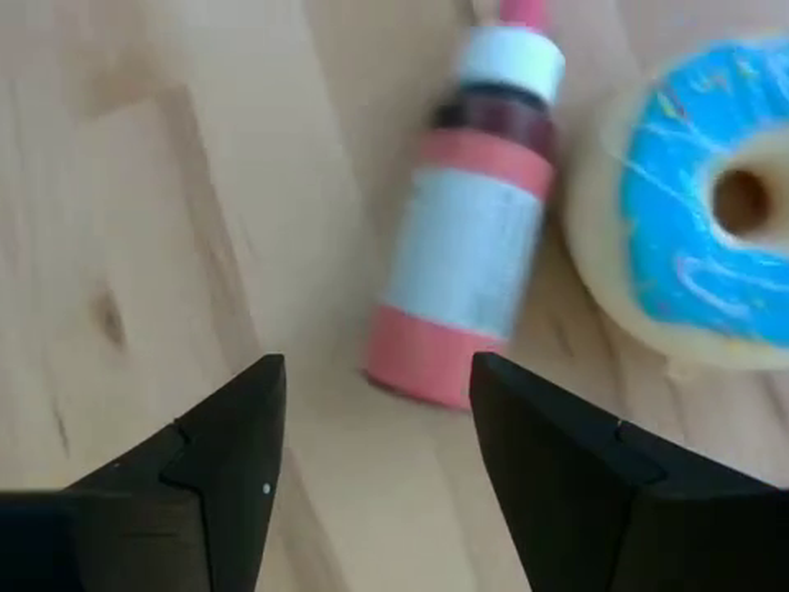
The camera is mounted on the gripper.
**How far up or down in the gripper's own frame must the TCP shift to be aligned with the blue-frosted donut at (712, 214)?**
Go 3.0 cm up.

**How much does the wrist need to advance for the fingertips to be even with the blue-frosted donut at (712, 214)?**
Approx. 3.0 cm.

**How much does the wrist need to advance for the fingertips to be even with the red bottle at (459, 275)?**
Approx. 2.5 cm.

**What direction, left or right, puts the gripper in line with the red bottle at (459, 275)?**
Should be right.

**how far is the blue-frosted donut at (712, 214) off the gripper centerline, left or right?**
It's 7.9 cm right.

